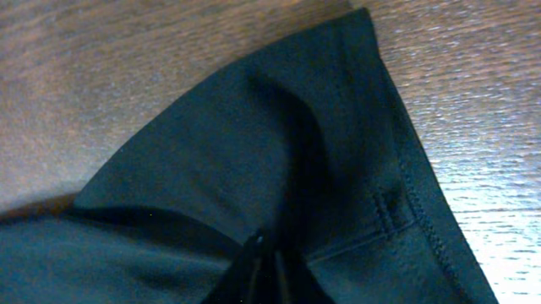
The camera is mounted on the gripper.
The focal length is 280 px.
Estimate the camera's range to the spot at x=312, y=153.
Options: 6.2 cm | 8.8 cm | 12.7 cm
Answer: 8.8 cm
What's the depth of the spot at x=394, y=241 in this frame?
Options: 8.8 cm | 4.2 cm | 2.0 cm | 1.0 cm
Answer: 8.8 cm
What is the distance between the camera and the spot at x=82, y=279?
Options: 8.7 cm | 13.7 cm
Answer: 13.7 cm
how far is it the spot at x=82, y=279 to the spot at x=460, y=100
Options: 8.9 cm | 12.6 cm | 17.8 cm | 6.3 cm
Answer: 17.8 cm
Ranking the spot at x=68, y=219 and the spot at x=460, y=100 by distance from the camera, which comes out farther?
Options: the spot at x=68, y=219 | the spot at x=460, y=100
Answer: the spot at x=68, y=219
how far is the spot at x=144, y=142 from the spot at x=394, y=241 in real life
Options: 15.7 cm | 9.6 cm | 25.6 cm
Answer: 9.6 cm
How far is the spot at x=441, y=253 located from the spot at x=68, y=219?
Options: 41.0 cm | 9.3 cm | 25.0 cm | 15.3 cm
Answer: 15.3 cm
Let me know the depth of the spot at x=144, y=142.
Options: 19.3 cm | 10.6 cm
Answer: 10.6 cm
